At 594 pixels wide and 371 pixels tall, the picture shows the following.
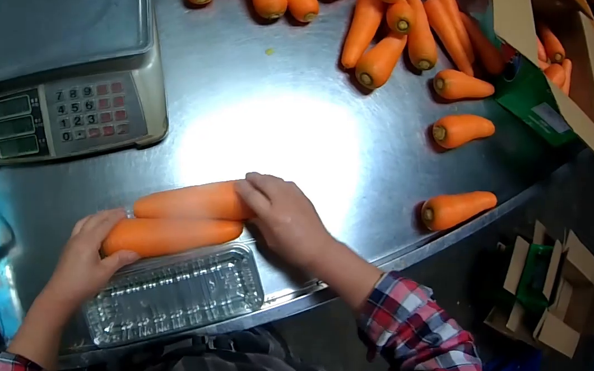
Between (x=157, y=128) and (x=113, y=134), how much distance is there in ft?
0.200

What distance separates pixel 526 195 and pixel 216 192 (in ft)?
2.079

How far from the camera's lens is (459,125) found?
579 millimetres

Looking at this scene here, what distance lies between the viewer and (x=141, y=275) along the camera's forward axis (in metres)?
0.411

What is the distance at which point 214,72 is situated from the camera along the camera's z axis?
506 mm

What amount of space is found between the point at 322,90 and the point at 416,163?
209mm

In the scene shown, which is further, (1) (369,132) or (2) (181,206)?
(1) (369,132)

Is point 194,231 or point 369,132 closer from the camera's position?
point 194,231

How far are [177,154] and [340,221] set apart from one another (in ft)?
0.870

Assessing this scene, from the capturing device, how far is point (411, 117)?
59.9cm

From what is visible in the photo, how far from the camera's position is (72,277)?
31.0 cm

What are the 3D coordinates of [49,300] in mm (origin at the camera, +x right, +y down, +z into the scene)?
(-258, 128, 285)

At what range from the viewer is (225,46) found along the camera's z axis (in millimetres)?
520

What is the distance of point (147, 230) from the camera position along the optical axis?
39.9 centimetres

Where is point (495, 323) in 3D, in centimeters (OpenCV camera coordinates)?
(91.3, 57.8, 125.1)

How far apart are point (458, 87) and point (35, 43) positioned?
2.317 feet

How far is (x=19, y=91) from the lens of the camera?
34.3 cm

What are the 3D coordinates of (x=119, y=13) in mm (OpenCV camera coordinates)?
(-226, -239, 379)

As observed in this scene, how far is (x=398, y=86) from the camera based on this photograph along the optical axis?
0.595m

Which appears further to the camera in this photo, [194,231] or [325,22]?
[325,22]

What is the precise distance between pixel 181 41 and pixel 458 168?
56.8 centimetres
